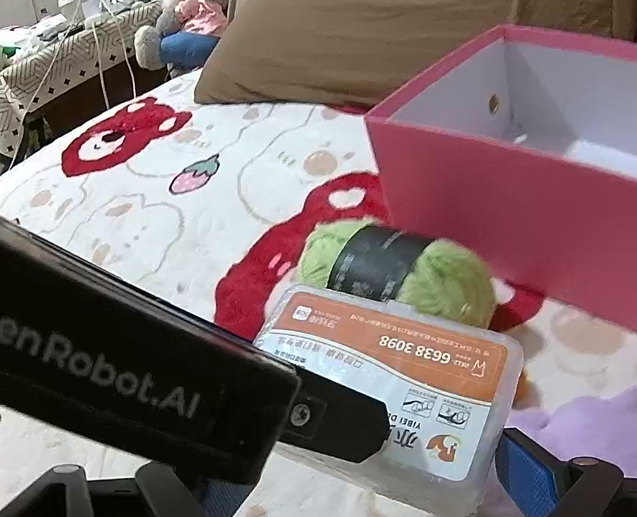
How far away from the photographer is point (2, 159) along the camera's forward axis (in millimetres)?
1143

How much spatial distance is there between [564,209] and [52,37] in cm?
160.5

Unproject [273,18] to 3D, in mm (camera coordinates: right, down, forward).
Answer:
(-71, -346, 640)

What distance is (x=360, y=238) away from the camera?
10.82 inches

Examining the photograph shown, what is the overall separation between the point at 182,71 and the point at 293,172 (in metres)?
0.894

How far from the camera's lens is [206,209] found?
487 mm

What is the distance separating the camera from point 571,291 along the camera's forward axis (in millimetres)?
271

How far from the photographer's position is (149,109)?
790mm

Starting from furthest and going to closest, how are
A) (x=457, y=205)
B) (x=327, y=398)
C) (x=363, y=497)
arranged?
(x=457, y=205) → (x=363, y=497) → (x=327, y=398)

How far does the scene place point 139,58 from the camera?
44.67 inches

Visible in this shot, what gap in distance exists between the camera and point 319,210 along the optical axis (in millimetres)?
429

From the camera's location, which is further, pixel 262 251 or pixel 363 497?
pixel 262 251

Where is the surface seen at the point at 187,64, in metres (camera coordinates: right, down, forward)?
(-0.346, -0.511, 1.177)

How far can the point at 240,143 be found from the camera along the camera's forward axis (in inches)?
23.42

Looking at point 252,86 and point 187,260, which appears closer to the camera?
point 187,260

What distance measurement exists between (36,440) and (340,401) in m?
0.293

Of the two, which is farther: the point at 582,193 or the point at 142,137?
the point at 142,137

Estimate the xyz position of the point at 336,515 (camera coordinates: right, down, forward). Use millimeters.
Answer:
(6, 124, 215)

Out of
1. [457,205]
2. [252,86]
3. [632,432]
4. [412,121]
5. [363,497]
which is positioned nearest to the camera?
[632,432]

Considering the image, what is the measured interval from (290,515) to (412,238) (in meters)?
0.161

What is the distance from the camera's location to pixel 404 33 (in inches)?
19.41

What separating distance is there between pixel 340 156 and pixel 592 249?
0.989 ft

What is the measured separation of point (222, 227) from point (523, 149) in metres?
0.292
